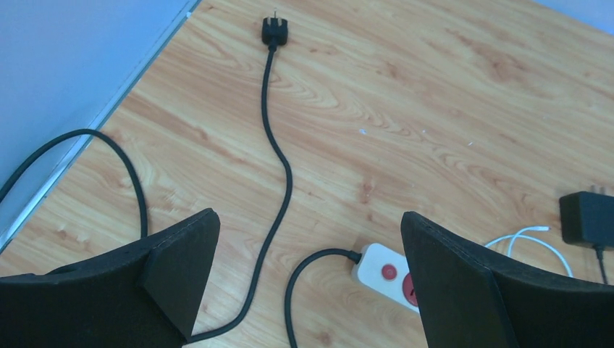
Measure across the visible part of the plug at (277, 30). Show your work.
True span ≈ 3.4 cm
Edge pixels: (262, 30), (287, 30)
Apparent span = 287 − 262 = 25 px
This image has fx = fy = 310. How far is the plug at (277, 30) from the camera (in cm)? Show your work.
Depth = focal length × true span / apparent span = 310 × 3.4 / 25 = 42.2 cm
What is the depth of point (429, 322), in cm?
11.5
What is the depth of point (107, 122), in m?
0.380
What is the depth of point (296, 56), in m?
0.431
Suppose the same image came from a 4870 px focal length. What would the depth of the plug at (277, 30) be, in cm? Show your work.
Depth = focal length × true span / apparent span = 4870 × 3.4 / 25 = 662.3 cm
